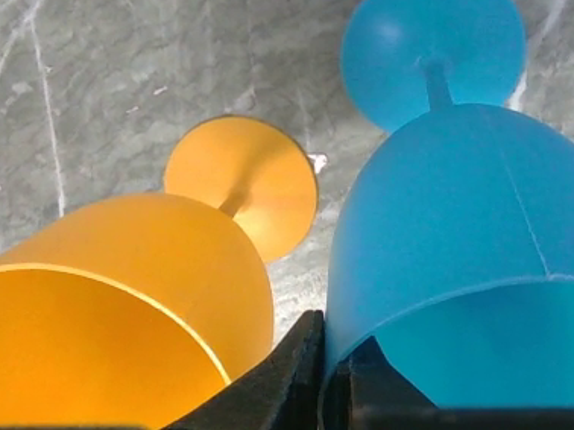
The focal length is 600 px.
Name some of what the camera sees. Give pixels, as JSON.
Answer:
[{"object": "blue wine glass", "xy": [498, 240]}, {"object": "yellow wine glass", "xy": [105, 303]}]

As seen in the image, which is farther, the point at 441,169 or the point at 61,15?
the point at 61,15

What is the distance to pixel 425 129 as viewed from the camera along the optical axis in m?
0.149

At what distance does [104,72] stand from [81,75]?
0.036 feet

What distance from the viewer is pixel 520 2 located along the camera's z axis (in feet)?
0.798

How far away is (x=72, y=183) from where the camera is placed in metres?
0.311

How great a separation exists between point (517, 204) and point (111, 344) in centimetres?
14.6

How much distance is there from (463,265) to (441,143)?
44 millimetres

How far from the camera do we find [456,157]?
13.1 cm

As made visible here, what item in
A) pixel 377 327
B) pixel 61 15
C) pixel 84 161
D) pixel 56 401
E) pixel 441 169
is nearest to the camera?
pixel 377 327

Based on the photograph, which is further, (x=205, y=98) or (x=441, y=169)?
(x=205, y=98)

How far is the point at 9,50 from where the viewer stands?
11.48 inches

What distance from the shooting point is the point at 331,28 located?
0.261 m

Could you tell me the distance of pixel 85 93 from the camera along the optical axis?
292 mm

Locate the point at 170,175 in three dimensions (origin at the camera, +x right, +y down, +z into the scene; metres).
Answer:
(-0.055, -0.019, 0.298)

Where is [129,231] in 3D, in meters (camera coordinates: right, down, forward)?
(-0.038, 0.004, 0.151)

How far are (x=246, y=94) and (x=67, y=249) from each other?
158 mm

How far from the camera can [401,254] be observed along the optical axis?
114 millimetres
